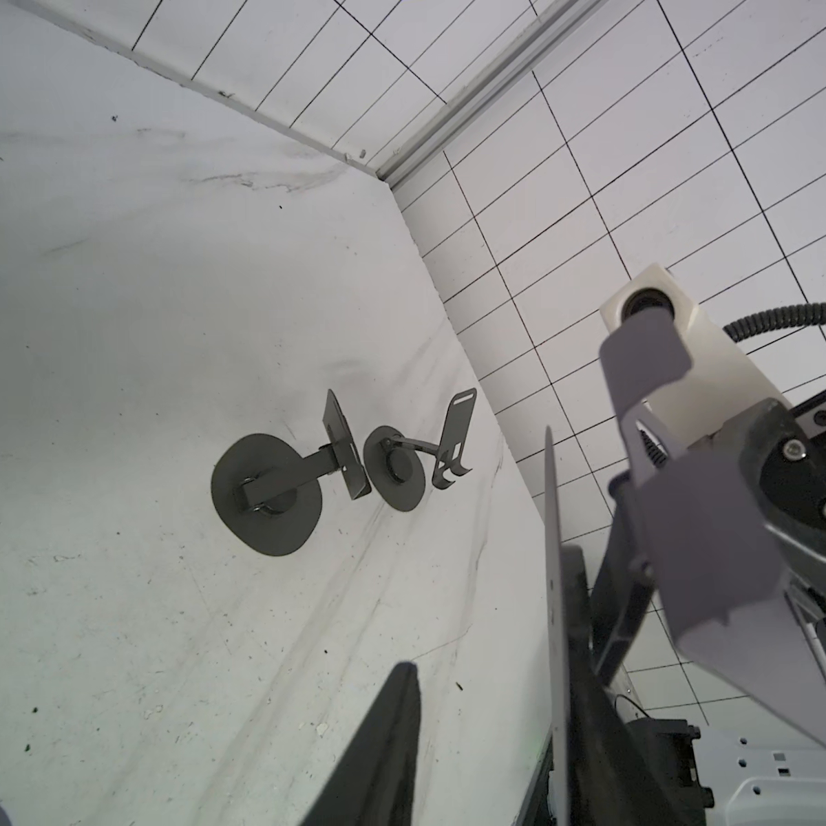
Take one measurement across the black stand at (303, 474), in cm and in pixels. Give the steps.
Real span ≈ 10.3 cm
Opposite edges: (222, 519), (355, 447)
Apparent span = √((355 - 222)² + (519 - 447)²) = 151 px
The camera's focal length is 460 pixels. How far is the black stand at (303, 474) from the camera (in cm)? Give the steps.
Distance from the camera = focal length × real span / apparent span = 460 × 10.3 / 151 = 31.4 cm
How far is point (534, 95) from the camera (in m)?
0.661
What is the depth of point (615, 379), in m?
0.093
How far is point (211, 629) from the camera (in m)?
0.272
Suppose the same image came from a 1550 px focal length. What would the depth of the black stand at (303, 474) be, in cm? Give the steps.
Distance from the camera = focal length × real span / apparent span = 1550 × 10.3 / 151 = 105.7 cm
